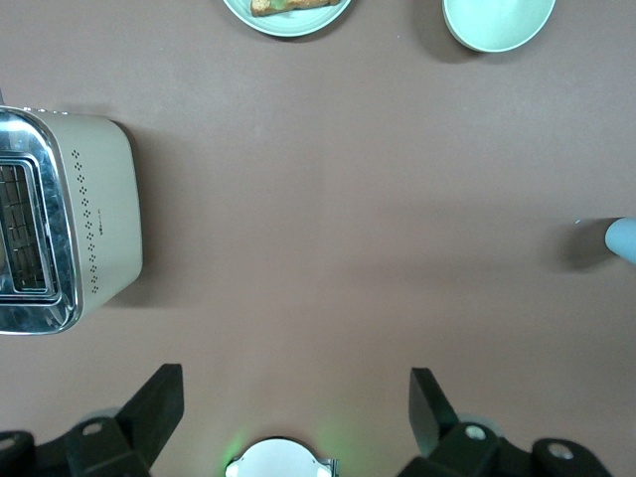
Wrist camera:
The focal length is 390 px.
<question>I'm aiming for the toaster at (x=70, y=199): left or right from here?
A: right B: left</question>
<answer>B</answer>
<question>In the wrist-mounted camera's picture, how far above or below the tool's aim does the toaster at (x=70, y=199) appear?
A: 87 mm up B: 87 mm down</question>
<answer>A</answer>
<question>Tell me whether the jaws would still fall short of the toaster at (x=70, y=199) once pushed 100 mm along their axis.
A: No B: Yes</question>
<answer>B</answer>
